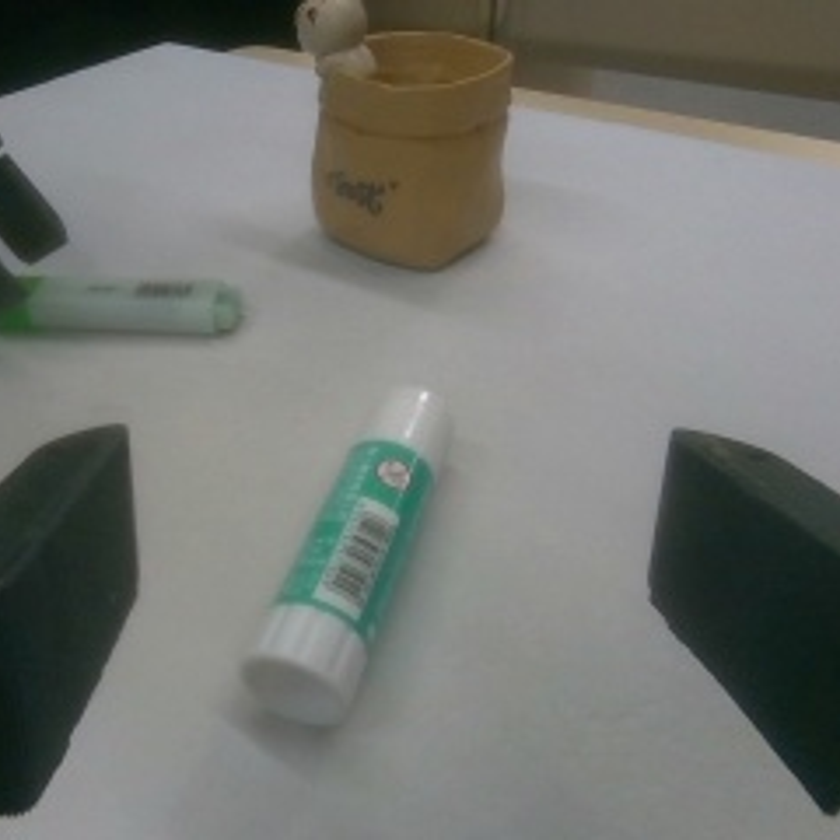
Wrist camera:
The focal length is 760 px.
Q1. Estimate the distance between the camera and the glossy cylindrical glue stick at (306,656).
(1) 26 centimetres
(2) 16 centimetres
A1. 2

Q2. Is the glossy cylindrical glue stick at (306,656) small enough across to fit a 1.1 centimetres opening?
(1) Yes
(2) No
A2. 2

